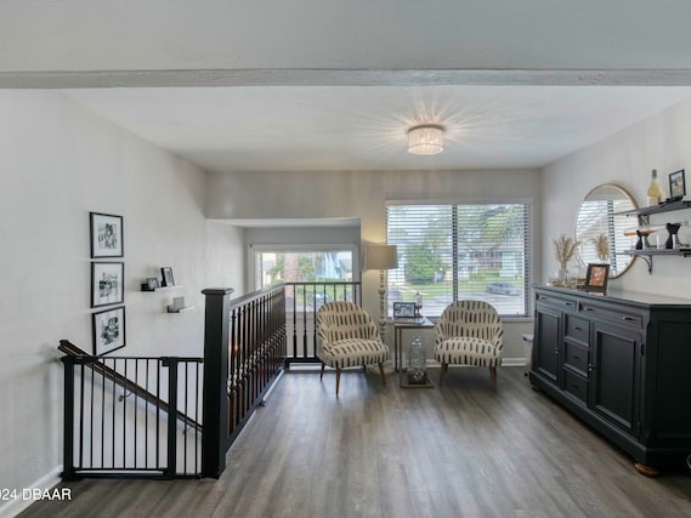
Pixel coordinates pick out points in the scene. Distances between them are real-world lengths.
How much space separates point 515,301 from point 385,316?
1629 millimetres

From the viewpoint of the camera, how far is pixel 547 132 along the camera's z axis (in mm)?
2999

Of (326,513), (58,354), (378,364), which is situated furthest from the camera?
(378,364)

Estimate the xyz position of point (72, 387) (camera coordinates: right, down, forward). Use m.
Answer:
(-1.64, 0.77, 2.25)

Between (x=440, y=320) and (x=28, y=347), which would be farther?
(x=440, y=320)

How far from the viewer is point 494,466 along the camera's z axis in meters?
2.23

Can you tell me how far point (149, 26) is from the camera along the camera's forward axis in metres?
1.23

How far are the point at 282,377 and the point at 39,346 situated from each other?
2.27 meters

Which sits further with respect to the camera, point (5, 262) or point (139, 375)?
point (139, 375)

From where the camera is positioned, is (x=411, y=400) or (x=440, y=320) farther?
(x=440, y=320)

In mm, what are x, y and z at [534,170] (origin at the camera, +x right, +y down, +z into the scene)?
(2303, -1076, 4272)

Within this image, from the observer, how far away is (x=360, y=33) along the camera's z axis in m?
1.21

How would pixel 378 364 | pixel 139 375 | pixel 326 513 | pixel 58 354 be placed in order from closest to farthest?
pixel 326 513 → pixel 58 354 → pixel 139 375 → pixel 378 364

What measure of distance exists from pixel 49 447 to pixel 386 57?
2763mm

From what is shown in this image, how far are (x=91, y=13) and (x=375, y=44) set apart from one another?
94 cm

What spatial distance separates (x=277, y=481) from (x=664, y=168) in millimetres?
3372

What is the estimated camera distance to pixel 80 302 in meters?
2.46

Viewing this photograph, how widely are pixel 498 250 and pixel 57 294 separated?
4.21 meters

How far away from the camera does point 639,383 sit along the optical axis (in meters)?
2.15

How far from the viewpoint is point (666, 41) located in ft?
3.80

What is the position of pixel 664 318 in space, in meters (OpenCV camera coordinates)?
(1.90, 0.35, 2.05)

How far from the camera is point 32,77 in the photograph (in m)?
1.27

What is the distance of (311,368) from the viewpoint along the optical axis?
4.30 m
